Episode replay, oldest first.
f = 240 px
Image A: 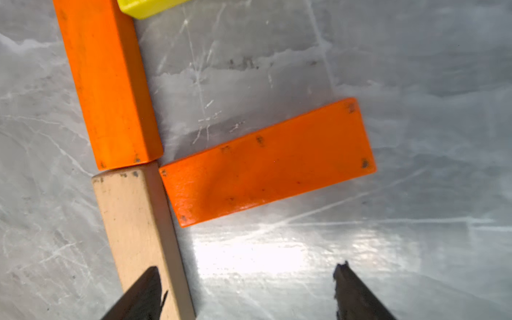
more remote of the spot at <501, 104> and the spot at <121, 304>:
the spot at <501, 104>
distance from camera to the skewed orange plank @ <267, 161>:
105 mm
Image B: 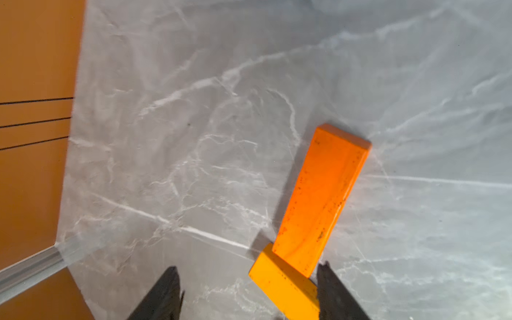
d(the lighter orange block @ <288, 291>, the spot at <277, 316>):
48 mm
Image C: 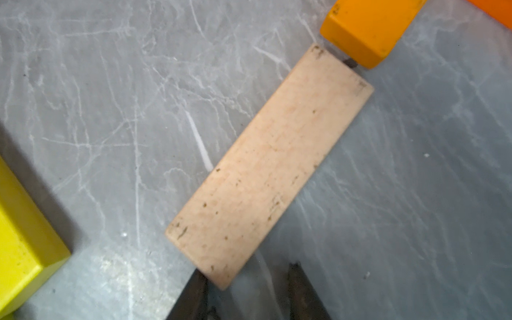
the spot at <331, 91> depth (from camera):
96 mm
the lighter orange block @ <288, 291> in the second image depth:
179 mm
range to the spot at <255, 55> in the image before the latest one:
161 mm
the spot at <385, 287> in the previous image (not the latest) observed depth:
154 mm
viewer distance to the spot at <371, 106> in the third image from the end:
107 mm
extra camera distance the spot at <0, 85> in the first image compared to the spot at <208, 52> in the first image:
23 mm
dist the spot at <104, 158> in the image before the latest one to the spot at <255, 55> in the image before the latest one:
253 mm
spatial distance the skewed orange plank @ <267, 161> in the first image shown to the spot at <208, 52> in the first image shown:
55 mm
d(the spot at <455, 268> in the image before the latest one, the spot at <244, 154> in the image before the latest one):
135 mm
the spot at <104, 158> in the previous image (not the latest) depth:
310 mm
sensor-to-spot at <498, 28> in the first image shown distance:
93 mm
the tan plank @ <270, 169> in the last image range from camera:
94 mm
